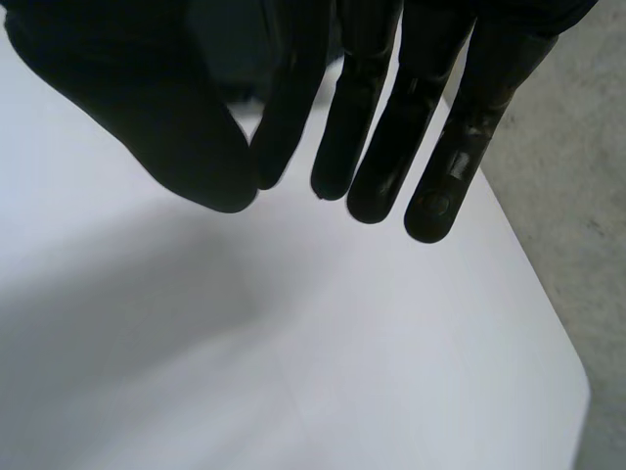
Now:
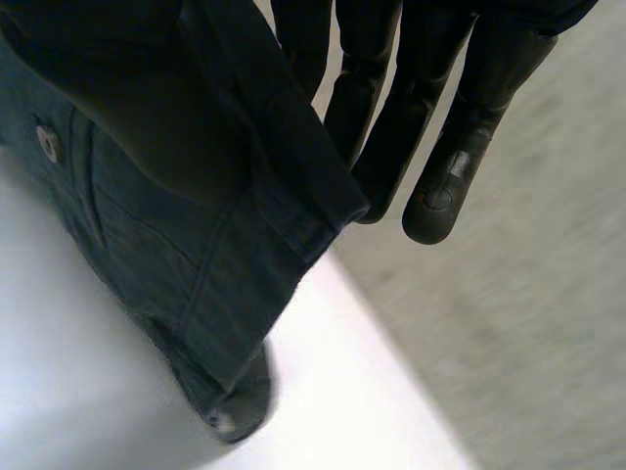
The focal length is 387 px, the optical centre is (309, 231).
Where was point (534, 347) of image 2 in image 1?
out of view
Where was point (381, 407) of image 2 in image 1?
[486, 259]
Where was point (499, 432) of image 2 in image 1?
[612, 308]
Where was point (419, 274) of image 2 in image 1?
[554, 121]
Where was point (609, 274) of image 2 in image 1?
out of view
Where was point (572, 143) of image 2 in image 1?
out of view
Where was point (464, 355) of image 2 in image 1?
[590, 221]
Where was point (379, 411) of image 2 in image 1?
[483, 262]
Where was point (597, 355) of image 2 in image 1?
out of view
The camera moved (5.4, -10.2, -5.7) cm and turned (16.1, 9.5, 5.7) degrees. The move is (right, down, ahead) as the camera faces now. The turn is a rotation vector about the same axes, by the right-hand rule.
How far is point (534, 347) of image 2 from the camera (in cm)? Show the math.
In image 1: out of view, so can't triangulate
Depth by eye: about 62.4 cm
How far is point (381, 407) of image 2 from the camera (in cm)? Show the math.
In image 1: (486, 259)
Lens distortion: small
Without the rotation = (486, 259) rotated by (-16.1, -9.5, -5.7) degrees = (428, 353)
Shift in y = 353 - 407 = -54 px
Pixels from centre = 353 - 231 = 122 px
Depth = (focal length * move down - pixels from centre * move ahead) / shift = (387 * (-10.2) - 122 * (-5.7)) / (-54) = (-3947.4 - (-695.4)) / (-54) = -3252 / (-54) = 60.2 cm
